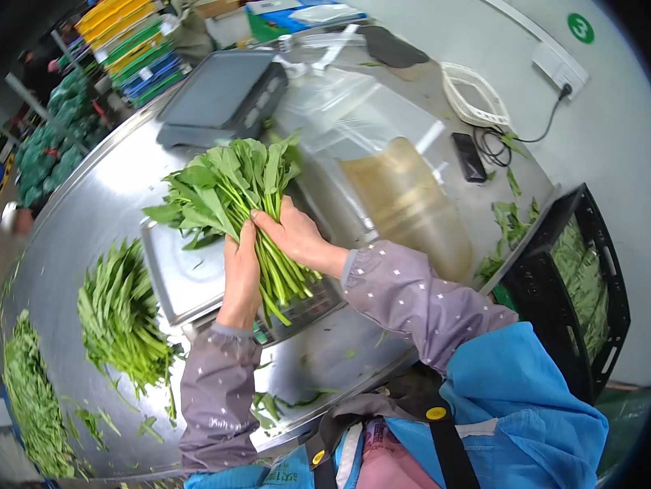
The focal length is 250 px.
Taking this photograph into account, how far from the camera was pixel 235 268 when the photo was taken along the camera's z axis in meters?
0.283

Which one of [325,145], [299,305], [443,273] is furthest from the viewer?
[325,145]

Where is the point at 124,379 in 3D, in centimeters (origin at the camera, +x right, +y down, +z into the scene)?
(-51.2, 35.1, 41.3)

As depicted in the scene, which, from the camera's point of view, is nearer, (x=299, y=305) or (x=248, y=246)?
(x=248, y=246)

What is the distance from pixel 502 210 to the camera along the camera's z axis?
587 mm

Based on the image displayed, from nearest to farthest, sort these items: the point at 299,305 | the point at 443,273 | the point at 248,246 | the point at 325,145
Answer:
the point at 248,246, the point at 299,305, the point at 443,273, the point at 325,145

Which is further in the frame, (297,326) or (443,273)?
(443,273)

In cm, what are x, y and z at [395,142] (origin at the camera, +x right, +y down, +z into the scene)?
(18.1, -25.8, 57.9)

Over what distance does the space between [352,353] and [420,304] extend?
279 millimetres

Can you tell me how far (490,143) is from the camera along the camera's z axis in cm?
64.5

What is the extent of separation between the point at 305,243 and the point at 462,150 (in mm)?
617

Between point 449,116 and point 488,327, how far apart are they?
713mm

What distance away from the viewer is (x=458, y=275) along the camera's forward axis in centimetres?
52.3

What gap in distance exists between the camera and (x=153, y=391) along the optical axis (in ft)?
1.372

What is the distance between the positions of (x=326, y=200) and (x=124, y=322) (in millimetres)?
556

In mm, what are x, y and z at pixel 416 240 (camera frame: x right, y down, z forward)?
(206, -9, 537)

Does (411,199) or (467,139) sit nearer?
(411,199)

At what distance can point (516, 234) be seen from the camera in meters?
0.570

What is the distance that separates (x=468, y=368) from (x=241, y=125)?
2.081ft

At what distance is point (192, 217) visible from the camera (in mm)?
355

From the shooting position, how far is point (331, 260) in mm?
298

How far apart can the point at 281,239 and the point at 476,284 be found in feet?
1.631

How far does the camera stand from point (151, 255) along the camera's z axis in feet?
1.327
